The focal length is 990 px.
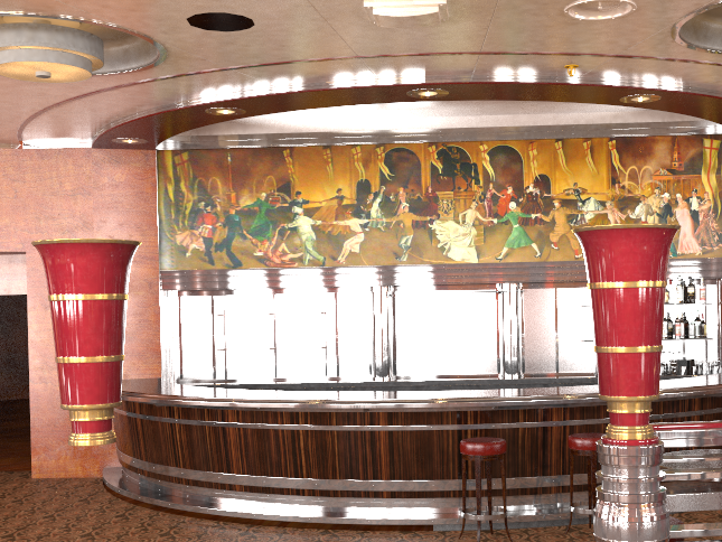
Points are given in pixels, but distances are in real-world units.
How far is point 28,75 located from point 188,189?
13.1 ft

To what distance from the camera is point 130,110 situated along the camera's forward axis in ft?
30.5

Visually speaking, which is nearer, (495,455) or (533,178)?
(495,455)

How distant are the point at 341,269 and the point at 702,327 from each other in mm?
3964

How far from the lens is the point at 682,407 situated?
322 inches

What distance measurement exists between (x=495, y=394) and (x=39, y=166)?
234 inches

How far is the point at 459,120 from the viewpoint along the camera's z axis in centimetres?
1076

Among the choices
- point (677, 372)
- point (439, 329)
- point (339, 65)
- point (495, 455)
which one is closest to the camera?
point (495, 455)

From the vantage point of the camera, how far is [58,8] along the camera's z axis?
246 inches

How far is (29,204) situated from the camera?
11.1m

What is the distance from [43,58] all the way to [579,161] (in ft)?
19.2

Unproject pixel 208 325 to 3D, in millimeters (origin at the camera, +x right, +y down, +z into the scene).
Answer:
(-1701, 614, 11301)

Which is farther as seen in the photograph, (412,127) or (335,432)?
(412,127)

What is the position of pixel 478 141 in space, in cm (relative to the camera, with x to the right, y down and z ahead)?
(128, -140, 1078)

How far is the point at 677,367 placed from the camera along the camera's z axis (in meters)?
10.3

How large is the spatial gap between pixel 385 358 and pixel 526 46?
15.2ft

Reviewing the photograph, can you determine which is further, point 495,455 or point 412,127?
point 412,127

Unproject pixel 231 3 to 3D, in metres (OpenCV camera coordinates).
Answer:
(-0.77, -1.60, 6.14)

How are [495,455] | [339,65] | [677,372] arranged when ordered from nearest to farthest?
1. [495,455]
2. [339,65]
3. [677,372]

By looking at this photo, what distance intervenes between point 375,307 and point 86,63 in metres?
4.68

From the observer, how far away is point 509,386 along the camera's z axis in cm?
1041

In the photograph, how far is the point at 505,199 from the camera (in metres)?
10.7

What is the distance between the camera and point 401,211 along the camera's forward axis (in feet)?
35.6
